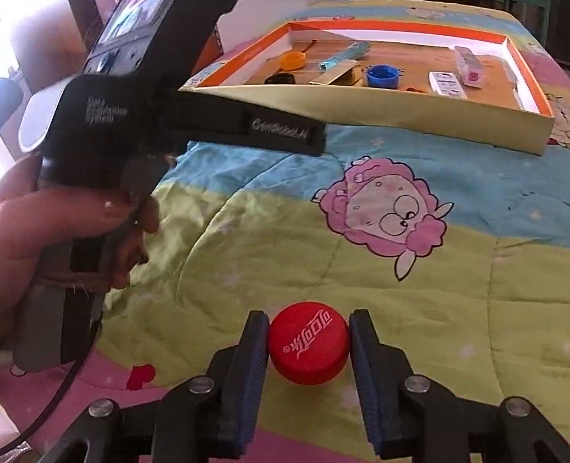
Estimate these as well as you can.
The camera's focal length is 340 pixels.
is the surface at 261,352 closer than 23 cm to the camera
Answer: yep
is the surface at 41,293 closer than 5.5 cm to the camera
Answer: nope
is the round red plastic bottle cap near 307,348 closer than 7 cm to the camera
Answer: nope
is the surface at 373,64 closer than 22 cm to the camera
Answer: nope
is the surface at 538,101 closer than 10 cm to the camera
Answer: nope
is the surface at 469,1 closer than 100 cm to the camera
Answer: nope
